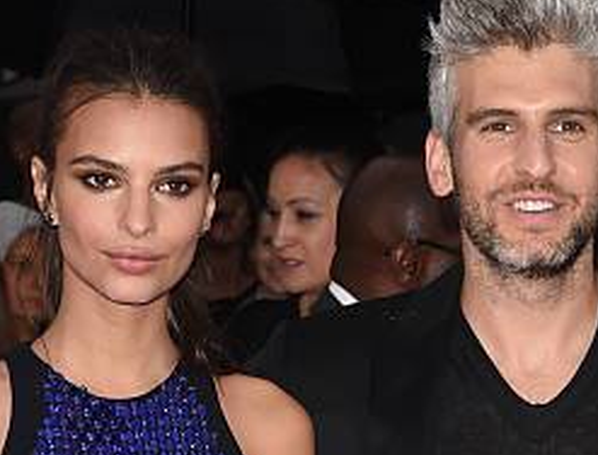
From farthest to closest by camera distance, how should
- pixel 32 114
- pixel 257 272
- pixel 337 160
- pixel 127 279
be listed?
pixel 257 272 → pixel 337 160 → pixel 32 114 → pixel 127 279

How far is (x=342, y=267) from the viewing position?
6122 millimetres

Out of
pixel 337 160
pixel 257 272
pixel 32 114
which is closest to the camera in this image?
pixel 32 114

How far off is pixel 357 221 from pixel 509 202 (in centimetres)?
182

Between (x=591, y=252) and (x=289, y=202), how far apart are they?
8.79ft

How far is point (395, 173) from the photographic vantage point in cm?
606

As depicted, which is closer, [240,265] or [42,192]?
[42,192]

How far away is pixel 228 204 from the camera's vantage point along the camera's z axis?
31.6 feet

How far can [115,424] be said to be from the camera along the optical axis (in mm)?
4106

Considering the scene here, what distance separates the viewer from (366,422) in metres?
4.32

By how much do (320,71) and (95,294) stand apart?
148 inches

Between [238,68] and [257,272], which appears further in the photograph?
[257,272]

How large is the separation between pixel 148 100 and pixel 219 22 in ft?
12.4

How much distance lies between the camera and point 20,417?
405 centimetres

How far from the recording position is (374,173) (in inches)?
240

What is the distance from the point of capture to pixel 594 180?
4.33 m

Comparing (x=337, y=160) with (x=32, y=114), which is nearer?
(x=32, y=114)

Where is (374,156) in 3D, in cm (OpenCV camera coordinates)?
(22, -21, 687)

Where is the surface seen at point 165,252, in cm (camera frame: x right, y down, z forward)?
(-23, 4, 400)

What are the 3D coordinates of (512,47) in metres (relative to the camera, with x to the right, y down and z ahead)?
(0.41, -0.34, 4.39)

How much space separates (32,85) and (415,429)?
7113 mm

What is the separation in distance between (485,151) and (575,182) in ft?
0.59

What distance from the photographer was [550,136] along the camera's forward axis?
431cm
